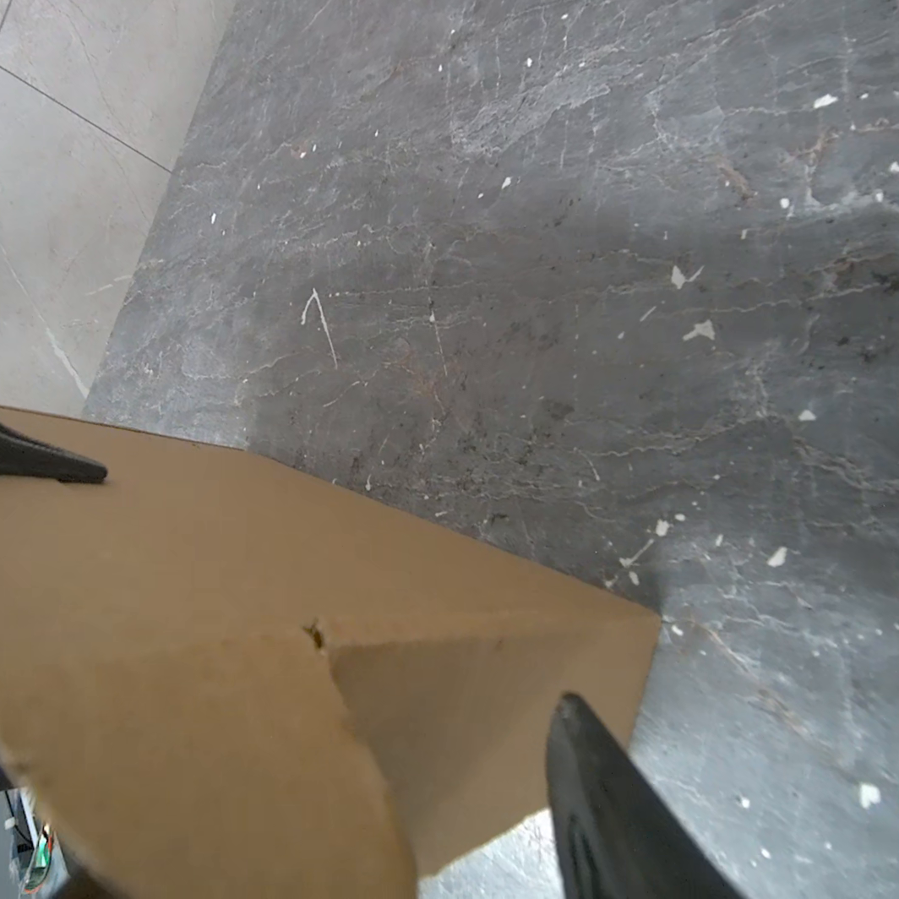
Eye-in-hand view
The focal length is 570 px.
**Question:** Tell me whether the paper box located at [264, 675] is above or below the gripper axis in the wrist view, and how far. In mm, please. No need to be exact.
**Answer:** up by 18

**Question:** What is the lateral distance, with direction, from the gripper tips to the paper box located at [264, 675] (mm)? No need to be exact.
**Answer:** left by 18

